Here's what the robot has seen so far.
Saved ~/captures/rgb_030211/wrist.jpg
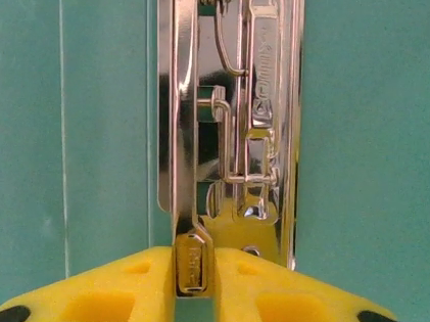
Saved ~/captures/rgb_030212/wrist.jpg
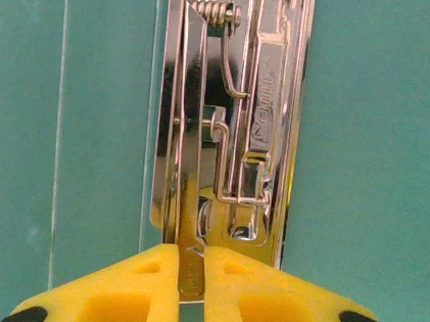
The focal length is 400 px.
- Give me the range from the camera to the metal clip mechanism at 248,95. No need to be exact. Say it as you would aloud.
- Four inches.
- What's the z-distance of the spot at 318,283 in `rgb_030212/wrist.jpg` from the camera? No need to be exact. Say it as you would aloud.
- Four inches.
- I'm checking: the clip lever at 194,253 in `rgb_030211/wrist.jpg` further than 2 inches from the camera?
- Yes.
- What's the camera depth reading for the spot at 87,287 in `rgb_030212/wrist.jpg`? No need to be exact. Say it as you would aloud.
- Three inches.
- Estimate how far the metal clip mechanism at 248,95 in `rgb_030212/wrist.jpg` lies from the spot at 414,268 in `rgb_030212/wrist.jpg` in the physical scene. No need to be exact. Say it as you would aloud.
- Three inches.
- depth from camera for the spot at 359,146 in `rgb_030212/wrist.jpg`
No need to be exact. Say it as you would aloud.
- Four inches.
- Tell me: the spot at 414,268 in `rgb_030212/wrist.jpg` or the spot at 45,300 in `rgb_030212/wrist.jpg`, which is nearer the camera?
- The spot at 45,300 in `rgb_030212/wrist.jpg`.
